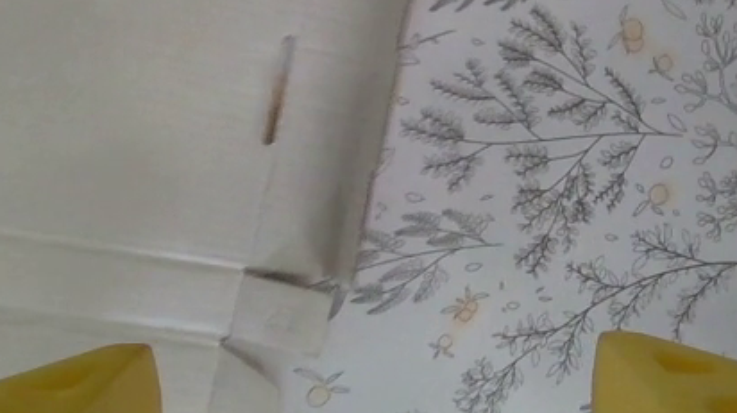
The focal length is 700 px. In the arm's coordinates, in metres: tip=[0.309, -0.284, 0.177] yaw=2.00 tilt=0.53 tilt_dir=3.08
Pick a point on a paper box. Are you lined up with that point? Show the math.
Paper box: at (50, 42)
Going straight down, the gripper lands at: (249, 216)
Gap right in the picture ~ -0.066 m
Gap up in the picture ~ 0.062 m
Picture right, in the arm's axes = (cos(yaw), sin(yaw)) = (cos(2.00), sin(2.00)) = (-0.416, 0.909)
Picture up, in the arm's axes = (-sin(yaw), cos(yaw)) = (-0.909, -0.416)
Move = gap right * picture right + gap up * picture up = -0.066 * (-0.416, 0.909) + 0.062 * (-0.909, -0.416) = (-0.029, -0.086) m
Goal = tip + move = (0.309, -0.284) + (-0.029, -0.086) = (0.280, -0.370) m
Distance to move = sqrt((-0.029)**2 + (-0.086)**2) = 0.091 m
Lined up (within 0.02 m)? 0.091 >= 0.02, so no
